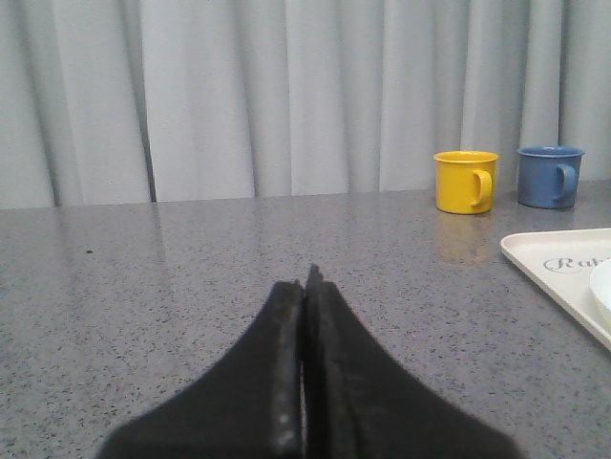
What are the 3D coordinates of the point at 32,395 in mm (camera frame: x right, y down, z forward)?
(-162, 111, 280)

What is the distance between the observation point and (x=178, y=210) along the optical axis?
667 mm

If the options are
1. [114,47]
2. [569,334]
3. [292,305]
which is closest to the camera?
[292,305]

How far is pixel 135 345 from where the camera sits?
0.328 metres

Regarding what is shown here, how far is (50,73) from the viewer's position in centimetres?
67.4

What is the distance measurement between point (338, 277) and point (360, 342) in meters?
0.337

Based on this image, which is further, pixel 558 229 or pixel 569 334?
pixel 558 229

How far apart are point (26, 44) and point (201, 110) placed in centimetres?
25.8

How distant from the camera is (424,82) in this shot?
26.48 inches

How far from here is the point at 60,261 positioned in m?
0.497

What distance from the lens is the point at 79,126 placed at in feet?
2.229

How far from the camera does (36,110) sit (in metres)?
0.685

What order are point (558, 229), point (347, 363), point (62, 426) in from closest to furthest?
point (347, 363), point (62, 426), point (558, 229)

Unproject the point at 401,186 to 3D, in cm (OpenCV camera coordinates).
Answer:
(14.5, -3.3, 71.6)

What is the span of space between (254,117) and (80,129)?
0.250 metres

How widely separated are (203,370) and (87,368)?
0.254 ft

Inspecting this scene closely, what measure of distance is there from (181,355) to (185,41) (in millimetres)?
475

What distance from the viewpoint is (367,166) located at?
715 mm

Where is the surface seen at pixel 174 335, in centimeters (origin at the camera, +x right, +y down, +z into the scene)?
(-9.5, 9.1, 33.8)

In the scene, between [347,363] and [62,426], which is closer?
[347,363]

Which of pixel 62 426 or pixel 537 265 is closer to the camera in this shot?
pixel 62 426

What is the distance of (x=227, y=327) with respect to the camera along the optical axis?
345 mm

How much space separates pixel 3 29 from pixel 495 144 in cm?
71.0
